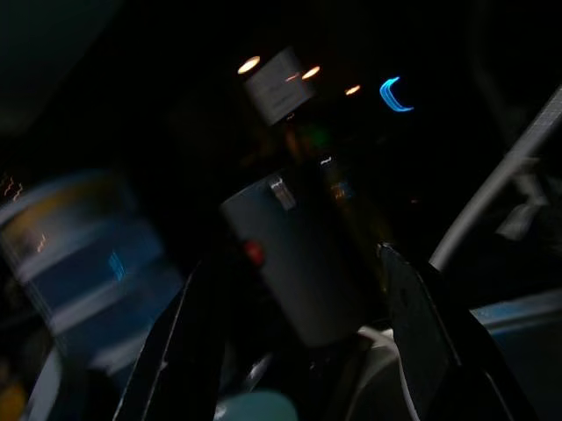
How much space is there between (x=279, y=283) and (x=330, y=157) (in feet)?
0.609

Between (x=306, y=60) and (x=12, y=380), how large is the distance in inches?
32.01

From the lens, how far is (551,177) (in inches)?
13.24

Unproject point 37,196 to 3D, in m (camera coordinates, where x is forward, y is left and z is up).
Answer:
(0.583, 0.410, 0.008)

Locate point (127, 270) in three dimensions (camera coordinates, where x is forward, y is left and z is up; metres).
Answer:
(0.611, 0.270, -0.120)

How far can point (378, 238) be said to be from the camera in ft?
1.498

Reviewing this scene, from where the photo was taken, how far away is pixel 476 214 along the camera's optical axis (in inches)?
12.50

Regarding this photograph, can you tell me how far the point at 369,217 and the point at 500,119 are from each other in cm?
18.2

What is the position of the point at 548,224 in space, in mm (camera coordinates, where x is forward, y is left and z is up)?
(369, -282, -24)

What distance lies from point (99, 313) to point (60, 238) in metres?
0.143

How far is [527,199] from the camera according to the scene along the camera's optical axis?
365mm

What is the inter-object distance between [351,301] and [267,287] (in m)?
0.121

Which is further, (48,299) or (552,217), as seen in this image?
(48,299)

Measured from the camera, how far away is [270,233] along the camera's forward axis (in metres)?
0.466

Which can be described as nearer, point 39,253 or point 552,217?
point 552,217

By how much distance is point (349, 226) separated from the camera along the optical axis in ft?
1.537

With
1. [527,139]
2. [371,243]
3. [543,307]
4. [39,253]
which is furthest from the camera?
[39,253]

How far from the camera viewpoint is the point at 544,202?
1.143 feet

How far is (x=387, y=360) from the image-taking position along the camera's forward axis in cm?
43.3

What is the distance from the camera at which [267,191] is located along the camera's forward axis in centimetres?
45.7

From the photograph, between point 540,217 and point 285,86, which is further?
point 285,86

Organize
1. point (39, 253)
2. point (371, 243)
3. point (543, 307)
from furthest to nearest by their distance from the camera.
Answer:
point (39, 253), point (371, 243), point (543, 307)

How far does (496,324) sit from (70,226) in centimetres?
63.8
